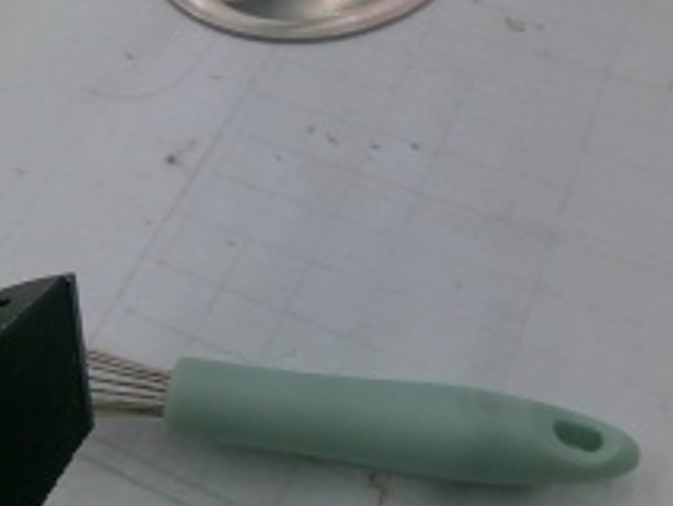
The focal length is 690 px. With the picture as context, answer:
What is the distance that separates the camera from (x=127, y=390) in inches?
8.14

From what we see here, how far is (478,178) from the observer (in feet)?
0.793

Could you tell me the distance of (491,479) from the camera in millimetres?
179

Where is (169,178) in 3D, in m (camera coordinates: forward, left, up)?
(0.247, 0.060, 0.027)

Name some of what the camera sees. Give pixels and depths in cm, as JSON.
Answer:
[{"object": "mint-green handle", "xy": [399, 431], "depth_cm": 17.8}]

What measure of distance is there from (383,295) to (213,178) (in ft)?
0.251

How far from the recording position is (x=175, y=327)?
217 mm

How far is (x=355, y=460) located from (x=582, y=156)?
13.7 cm

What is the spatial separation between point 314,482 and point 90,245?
11.2 centimetres

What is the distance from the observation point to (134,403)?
20.5 centimetres

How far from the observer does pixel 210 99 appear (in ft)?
0.873

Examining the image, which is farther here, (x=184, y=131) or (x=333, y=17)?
(x=333, y=17)

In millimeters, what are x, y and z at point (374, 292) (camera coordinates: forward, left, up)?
(221, -12, -13)

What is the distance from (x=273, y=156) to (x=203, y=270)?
0.051 meters

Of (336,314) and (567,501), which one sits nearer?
(567,501)

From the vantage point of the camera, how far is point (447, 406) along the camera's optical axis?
7.07 inches

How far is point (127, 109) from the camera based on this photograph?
0.870 feet

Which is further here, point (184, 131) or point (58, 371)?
point (184, 131)
